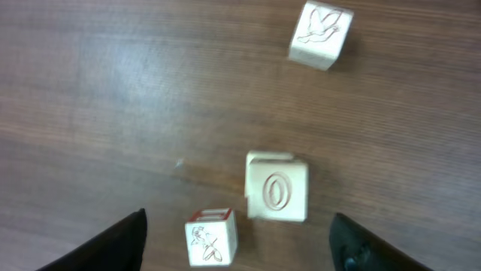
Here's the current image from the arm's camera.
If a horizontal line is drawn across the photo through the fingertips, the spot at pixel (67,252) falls below it.
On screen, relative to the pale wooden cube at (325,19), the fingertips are lower.
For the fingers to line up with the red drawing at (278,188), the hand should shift 2.2 centimetres to the right.
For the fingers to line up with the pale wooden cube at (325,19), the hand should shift 5.4 centimetres to the right.
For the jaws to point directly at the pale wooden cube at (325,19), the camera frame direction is up.
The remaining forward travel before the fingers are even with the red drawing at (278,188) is 3.6 centimetres.
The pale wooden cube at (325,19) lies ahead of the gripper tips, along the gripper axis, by 9.8 centimetres.
